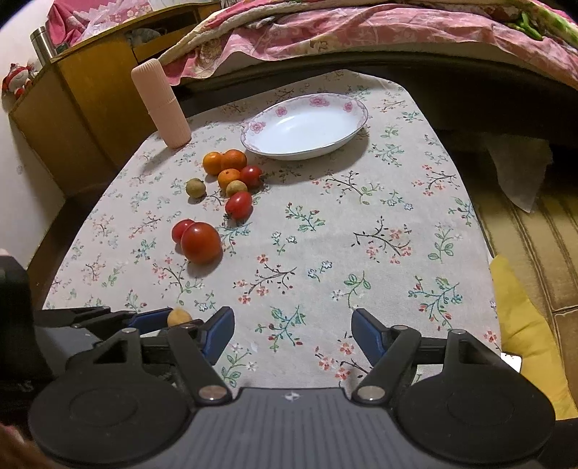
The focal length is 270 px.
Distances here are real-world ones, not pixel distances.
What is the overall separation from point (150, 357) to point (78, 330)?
0.403 feet

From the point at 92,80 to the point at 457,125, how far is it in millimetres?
1046

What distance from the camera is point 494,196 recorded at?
0.56 meters

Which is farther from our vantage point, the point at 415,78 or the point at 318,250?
the point at 415,78

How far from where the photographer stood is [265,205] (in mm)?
307

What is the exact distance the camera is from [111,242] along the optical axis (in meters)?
0.34

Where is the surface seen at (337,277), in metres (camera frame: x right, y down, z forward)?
(0.039, 0.024, 0.232)

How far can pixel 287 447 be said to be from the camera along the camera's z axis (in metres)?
0.04

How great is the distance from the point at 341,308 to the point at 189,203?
0.826 ft

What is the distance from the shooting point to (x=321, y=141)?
13.70 inches

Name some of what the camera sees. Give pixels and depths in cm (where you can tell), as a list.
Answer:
- pink quilt (361, 29): 35.4 cm
- yellow cushion (520, 324)
- wooden cabinet (72, 119)

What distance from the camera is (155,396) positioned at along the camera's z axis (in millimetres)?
47

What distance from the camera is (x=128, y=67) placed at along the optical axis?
68.0 centimetres

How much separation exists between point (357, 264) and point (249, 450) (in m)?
0.21

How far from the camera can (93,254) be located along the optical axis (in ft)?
1.10

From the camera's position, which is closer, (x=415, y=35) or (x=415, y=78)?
(x=415, y=35)

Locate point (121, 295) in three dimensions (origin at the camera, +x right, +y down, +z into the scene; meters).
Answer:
(-0.207, 0.055, 0.277)

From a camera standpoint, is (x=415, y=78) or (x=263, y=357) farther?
(x=415, y=78)
